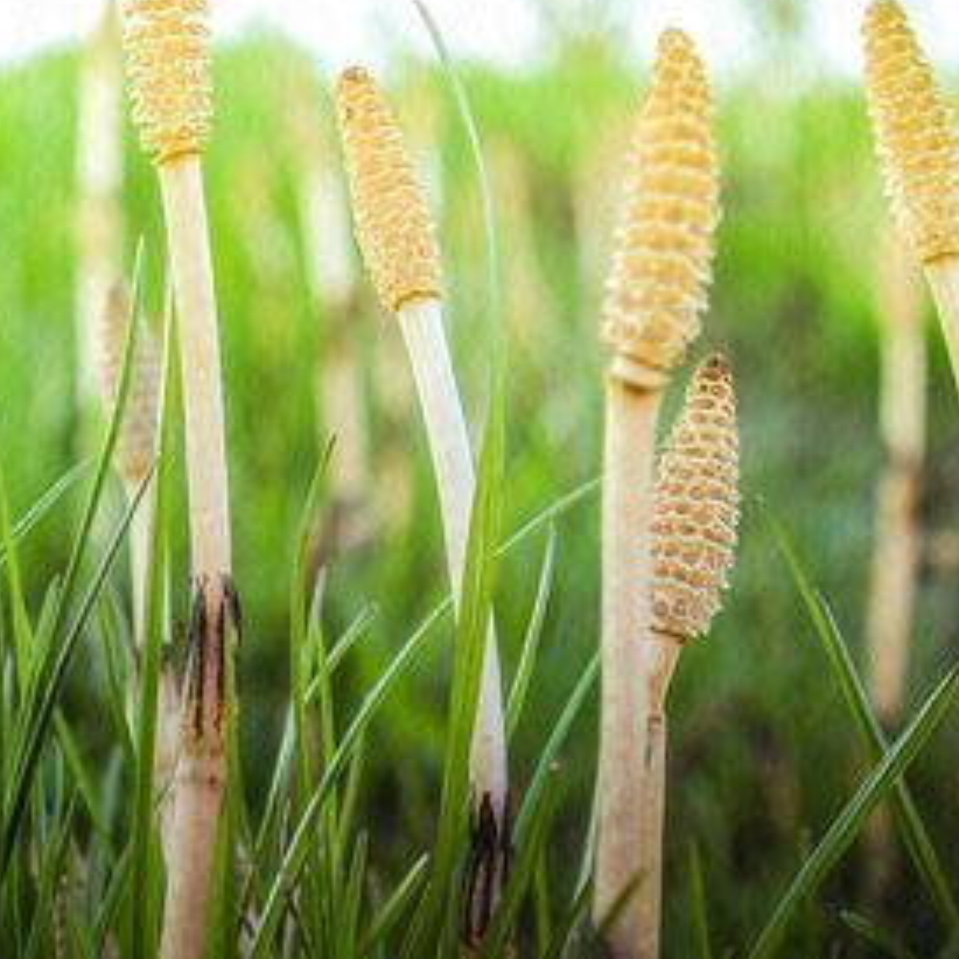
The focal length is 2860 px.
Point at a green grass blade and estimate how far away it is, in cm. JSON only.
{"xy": [869, 729], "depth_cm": 29.6}
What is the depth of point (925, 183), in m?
0.28
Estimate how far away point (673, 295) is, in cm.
24.5
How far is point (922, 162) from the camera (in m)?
0.28
